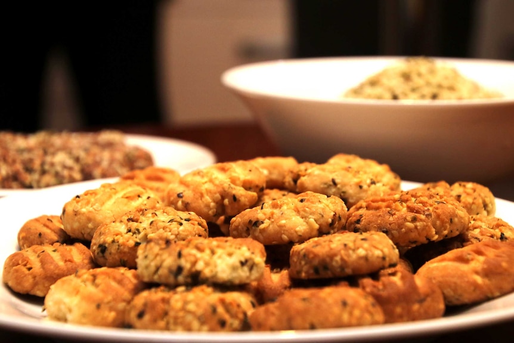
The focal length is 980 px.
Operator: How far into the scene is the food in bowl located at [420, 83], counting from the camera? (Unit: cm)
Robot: 70.0 centimeters
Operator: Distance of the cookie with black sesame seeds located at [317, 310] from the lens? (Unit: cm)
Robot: 40.6 centimeters
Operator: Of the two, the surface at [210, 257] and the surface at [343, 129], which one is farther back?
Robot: the surface at [343, 129]
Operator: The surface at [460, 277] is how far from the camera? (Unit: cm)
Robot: 44.4 centimeters
